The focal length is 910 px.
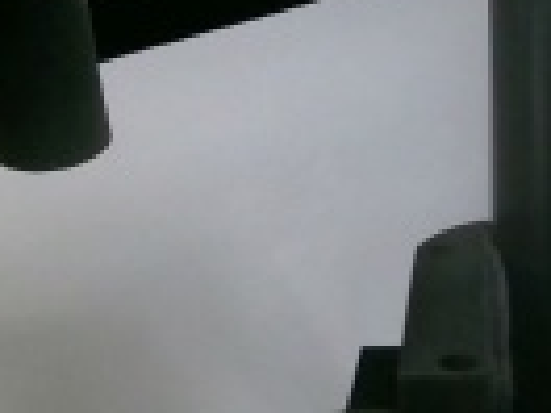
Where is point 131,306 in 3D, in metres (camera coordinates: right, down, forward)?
(-0.046, 0.034, 0.324)

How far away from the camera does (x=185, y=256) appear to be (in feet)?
1.112

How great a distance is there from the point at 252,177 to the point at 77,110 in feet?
0.456

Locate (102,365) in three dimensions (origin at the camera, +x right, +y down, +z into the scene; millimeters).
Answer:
(-52, 50, 301)

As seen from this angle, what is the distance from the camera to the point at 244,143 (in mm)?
401

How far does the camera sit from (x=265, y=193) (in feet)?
1.186

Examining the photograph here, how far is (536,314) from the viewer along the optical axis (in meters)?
0.084

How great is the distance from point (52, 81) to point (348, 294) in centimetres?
11.4

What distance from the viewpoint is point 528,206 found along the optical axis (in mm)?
81

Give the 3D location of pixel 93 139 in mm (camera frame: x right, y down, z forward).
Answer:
(-44, -17, 249)

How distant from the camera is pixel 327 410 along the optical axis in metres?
0.255

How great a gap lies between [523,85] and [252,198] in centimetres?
28.5

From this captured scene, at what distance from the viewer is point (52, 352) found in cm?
31.4

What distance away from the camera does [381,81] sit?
0.419 meters

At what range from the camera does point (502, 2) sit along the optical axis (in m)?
0.080

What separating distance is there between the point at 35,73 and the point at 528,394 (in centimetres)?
17.0
